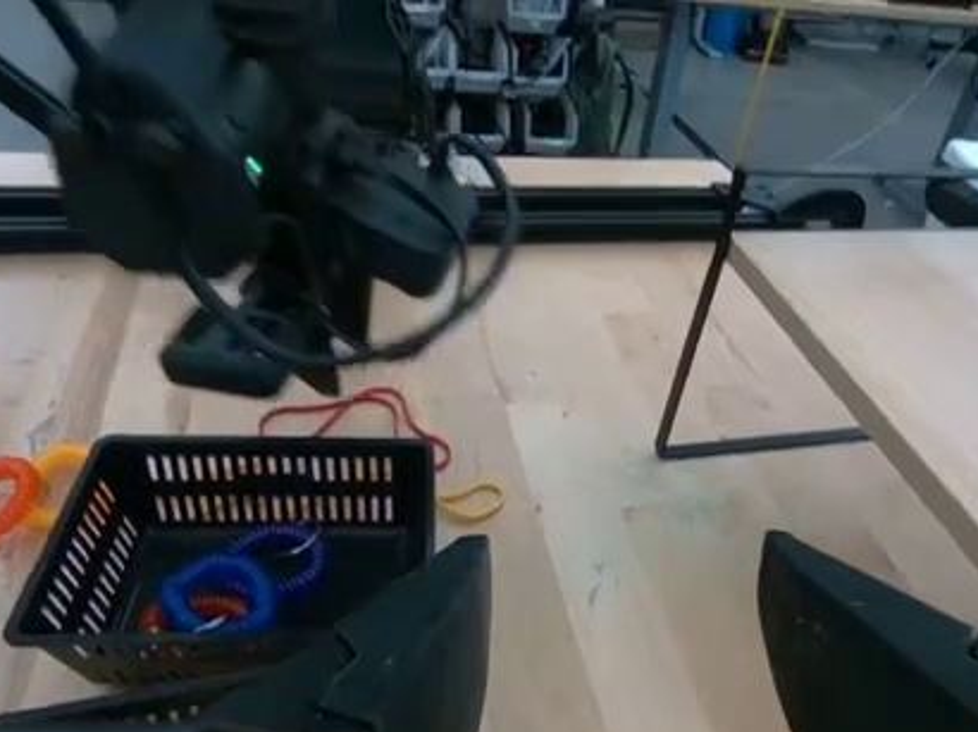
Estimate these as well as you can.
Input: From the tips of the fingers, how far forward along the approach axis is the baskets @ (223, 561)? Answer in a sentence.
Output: The approach depth from the fingertips to the baskets @ (223, 561) is about 21.2 centimeters.
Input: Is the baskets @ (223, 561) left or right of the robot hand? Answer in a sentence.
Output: Measured against the claw, the baskets @ (223, 561) lies left.
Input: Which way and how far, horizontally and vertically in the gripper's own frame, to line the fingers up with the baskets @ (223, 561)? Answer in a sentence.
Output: In gripper coordinates, pointing the fingers straight at the baskets @ (223, 561) calls for a shift of 15.9 centimeters to the left and 12.2 centimeters down.
